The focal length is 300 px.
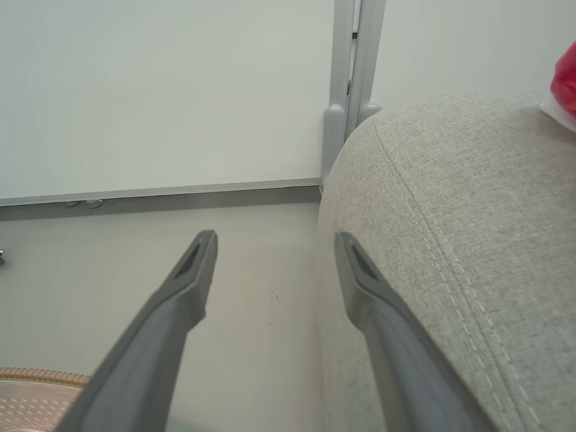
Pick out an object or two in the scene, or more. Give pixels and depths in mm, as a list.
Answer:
- seat (480, 252): 140 mm

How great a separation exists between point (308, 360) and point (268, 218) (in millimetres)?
324

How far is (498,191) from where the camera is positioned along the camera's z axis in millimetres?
160

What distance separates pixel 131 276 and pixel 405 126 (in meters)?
0.537

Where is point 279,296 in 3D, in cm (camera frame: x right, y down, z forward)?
(-1.5, 14.1, 51.2)

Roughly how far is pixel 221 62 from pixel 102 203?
0.491 metres

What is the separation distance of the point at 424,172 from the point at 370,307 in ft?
0.463

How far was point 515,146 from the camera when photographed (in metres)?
0.182

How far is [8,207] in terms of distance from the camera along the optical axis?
0.723 metres

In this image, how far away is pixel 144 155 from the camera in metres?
0.591

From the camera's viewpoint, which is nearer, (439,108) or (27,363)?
(439,108)

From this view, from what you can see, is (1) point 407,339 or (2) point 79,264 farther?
(2) point 79,264

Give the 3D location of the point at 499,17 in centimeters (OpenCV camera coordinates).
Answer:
(34.7, -32.5, 48.9)

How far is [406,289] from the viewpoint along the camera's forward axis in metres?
0.154

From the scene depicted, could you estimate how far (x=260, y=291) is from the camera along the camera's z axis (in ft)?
1.707

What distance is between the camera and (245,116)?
56.1 cm

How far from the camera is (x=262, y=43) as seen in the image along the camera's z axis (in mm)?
486

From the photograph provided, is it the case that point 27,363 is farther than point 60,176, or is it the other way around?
point 60,176
